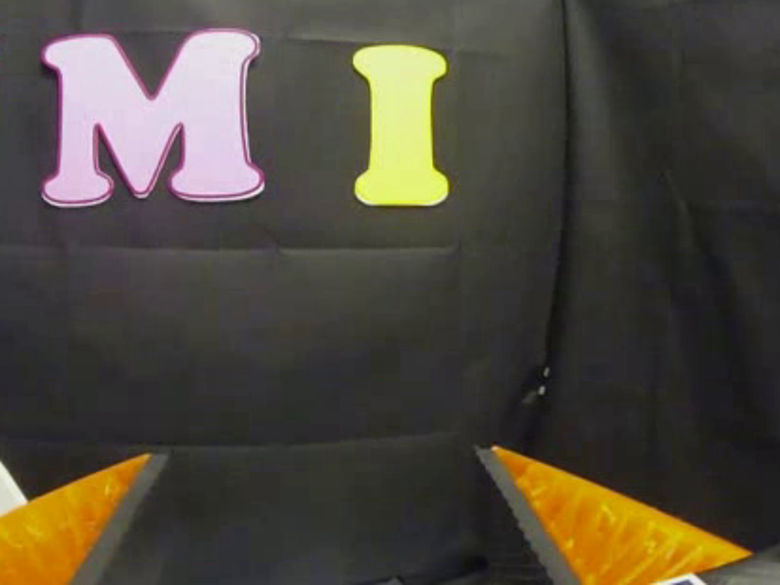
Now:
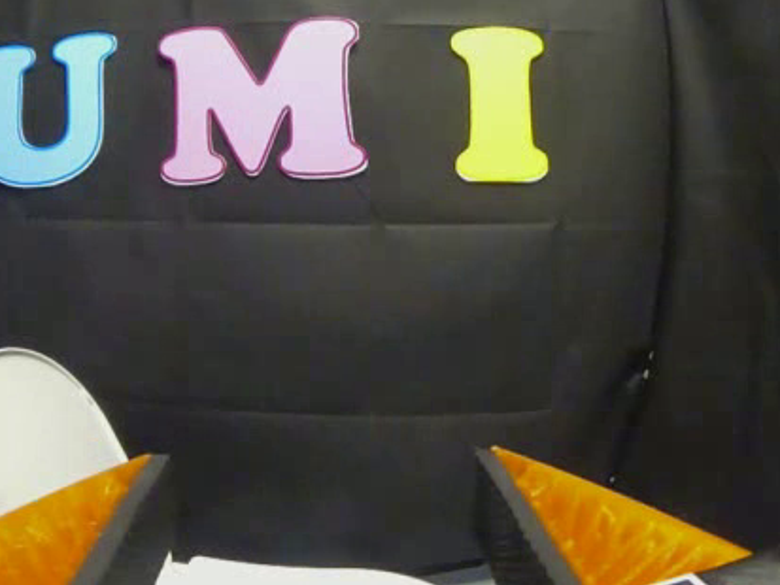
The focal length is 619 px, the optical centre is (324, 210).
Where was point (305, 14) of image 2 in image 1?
[202, 24]
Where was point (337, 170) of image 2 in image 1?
[231, 192]
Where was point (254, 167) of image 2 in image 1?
[142, 187]
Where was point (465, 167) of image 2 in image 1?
[364, 189]
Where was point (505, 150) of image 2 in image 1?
[405, 172]
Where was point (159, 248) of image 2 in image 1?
[40, 273]
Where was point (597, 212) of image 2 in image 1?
[496, 236]
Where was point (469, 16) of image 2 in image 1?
[373, 33]
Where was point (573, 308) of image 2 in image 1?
[469, 331]
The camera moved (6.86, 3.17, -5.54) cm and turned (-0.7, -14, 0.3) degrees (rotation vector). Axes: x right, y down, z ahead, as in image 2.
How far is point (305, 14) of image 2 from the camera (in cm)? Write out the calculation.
Match in image 1: (202, 24)
Lens distortion: too large to triangulate
Depth ≈ 105.1 cm
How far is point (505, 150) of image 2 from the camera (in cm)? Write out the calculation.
Match in image 1: (405, 172)
Lens distortion: too large to triangulate
Depth ≈ 103.0 cm
